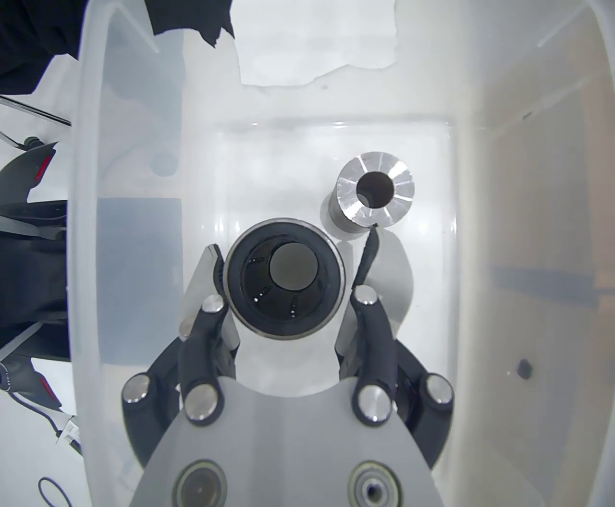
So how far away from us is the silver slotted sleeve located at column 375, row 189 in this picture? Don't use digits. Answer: Eleven centimetres.
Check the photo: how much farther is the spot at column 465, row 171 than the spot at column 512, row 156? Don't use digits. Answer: Four centimetres.
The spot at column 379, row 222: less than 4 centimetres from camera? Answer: No.
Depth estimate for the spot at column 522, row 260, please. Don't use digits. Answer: Eleven centimetres.
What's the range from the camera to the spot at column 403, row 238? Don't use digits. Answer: Sixteen centimetres.
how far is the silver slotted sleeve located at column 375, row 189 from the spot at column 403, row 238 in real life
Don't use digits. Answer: Six centimetres.
